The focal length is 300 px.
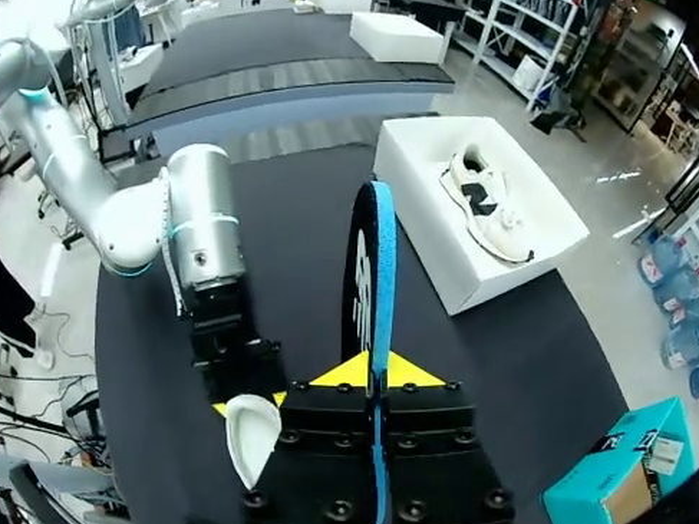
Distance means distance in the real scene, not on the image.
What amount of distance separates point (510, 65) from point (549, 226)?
3907 millimetres

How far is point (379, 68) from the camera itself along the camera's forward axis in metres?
1.01

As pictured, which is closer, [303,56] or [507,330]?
[507,330]

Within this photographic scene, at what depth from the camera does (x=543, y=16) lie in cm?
181.6

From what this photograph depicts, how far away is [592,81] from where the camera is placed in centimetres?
222.6

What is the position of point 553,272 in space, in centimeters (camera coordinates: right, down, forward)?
(45.6, 3.0, 56.7)

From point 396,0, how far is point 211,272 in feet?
11.16

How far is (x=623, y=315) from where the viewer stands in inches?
53.16

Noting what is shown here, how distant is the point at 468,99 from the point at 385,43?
1964mm

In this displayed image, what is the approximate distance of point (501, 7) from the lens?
7.754 ft

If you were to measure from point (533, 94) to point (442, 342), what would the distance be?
10.972 feet

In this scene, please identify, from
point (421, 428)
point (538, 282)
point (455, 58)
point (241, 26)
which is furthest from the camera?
point (455, 58)

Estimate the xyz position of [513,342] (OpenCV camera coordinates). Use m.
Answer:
(0.296, 0.153, 0.482)

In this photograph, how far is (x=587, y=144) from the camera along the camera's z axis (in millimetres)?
2425

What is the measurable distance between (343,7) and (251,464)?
2271 mm

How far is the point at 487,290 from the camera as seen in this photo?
44.3cm

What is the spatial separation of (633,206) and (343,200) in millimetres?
3169

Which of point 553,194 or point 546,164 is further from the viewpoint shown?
point 546,164

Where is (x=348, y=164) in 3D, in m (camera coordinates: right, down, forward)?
(-0.006, -0.229, 0.683)

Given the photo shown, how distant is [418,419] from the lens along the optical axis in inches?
3.01

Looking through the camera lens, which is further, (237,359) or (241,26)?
(241,26)

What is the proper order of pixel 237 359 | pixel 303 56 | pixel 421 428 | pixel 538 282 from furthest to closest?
pixel 303 56 → pixel 538 282 → pixel 237 359 → pixel 421 428

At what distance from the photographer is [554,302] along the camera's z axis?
1.729ft
